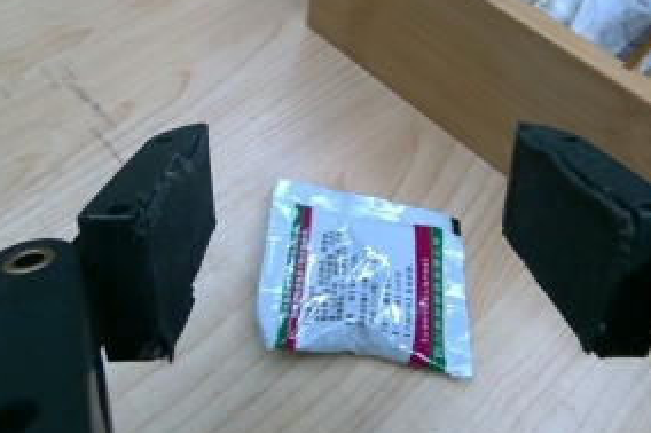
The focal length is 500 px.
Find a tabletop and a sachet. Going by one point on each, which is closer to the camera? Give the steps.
Tabletop: pixel (14, 35), depth ≈ 25.6 cm
Sachet: pixel (367, 278), depth ≈ 19.0 cm
Comparison: 19.0 < 25.6
Closer: sachet
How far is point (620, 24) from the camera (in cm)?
21.3
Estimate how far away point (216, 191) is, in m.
0.22
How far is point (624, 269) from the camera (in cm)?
7.4
